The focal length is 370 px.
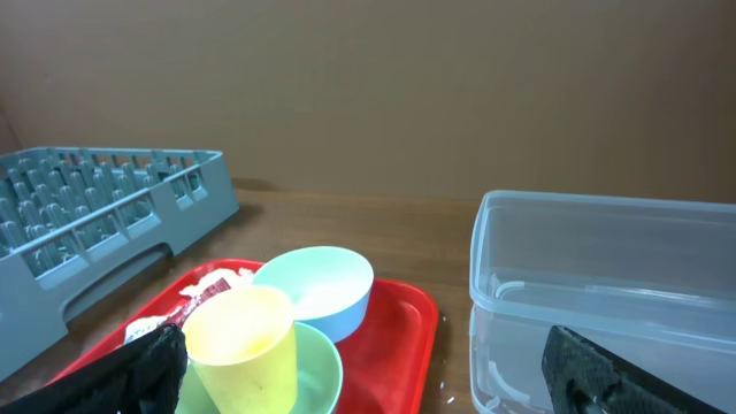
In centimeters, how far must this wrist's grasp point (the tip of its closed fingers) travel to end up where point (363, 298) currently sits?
23.8

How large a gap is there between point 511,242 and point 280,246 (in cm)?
30.0

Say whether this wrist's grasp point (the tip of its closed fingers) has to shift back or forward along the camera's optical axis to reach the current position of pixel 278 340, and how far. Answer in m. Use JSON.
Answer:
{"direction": "forward", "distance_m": 0.136}

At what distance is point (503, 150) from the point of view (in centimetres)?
56.5

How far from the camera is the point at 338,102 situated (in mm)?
604

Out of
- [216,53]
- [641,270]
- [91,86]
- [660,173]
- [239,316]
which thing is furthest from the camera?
[91,86]

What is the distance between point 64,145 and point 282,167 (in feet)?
1.781

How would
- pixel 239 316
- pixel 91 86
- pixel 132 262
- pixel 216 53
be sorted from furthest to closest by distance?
pixel 91 86, pixel 216 53, pixel 132 262, pixel 239 316

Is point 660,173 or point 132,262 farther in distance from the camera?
point 660,173

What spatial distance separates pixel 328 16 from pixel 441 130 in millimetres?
239

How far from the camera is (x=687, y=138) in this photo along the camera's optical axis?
491 millimetres

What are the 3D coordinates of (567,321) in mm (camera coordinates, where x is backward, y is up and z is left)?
(-217, -68, -119)

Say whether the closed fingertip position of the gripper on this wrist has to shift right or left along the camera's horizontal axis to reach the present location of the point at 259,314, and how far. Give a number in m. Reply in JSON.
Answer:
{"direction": "left", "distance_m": 0.078}

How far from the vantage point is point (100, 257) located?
412mm

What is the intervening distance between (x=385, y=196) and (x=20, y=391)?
50.2 centimetres

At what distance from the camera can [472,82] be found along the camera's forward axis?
53.5 centimetres

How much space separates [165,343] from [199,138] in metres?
0.703

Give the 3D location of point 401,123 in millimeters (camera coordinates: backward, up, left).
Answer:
(-590, 130, -59)

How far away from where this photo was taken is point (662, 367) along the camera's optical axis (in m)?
0.211

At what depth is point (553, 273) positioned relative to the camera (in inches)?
15.80

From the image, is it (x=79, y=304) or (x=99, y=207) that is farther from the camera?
(x=99, y=207)

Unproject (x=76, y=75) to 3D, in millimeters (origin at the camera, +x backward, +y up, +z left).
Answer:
(-730, 258, 570)

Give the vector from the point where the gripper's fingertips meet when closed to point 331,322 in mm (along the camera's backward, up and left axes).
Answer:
(-218, -63, 27)

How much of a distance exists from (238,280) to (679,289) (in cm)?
44.8

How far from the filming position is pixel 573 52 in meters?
0.485

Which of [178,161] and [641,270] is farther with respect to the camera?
[178,161]

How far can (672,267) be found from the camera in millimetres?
362
